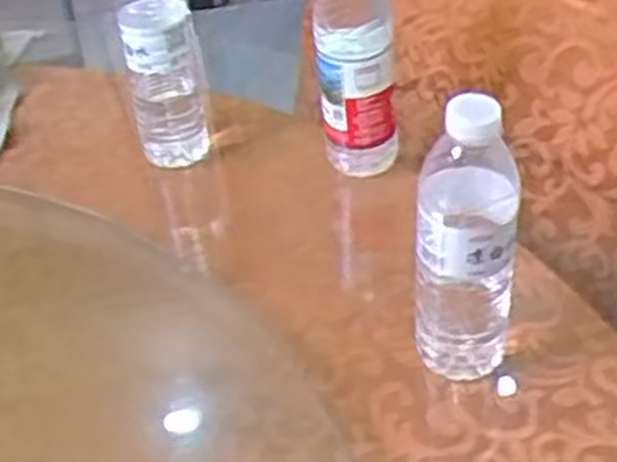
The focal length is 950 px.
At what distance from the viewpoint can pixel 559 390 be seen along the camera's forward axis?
661 millimetres

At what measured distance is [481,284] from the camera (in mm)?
612

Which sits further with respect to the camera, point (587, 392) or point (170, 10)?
point (170, 10)

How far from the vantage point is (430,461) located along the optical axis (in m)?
0.63

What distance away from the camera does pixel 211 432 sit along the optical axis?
2.127 ft

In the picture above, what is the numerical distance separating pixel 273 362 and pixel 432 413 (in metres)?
0.12

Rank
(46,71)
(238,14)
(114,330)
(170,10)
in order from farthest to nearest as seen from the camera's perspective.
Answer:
(238,14) > (46,71) > (170,10) > (114,330)

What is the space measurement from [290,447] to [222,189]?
30.0cm

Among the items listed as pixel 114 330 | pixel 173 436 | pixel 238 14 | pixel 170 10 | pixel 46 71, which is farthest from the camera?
pixel 238 14

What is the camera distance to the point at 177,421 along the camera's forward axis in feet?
2.13

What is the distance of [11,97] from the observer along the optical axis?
38.34 inches

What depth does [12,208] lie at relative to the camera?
0.83 metres

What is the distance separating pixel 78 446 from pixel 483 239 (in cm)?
30.3

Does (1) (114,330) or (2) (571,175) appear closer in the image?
(1) (114,330)

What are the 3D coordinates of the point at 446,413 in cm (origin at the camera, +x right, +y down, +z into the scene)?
(9.4, 12.3, 65.6)

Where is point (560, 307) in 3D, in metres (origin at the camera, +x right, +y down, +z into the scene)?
(0.188, 0.057, 0.716)

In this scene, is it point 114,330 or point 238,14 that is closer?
point 114,330

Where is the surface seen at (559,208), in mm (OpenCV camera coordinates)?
(224, -20, 849)

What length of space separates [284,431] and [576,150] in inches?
14.53

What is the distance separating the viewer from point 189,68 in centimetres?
82.7

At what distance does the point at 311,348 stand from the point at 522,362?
0.15m

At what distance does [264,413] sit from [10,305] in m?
0.23

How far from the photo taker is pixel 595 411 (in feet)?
2.12
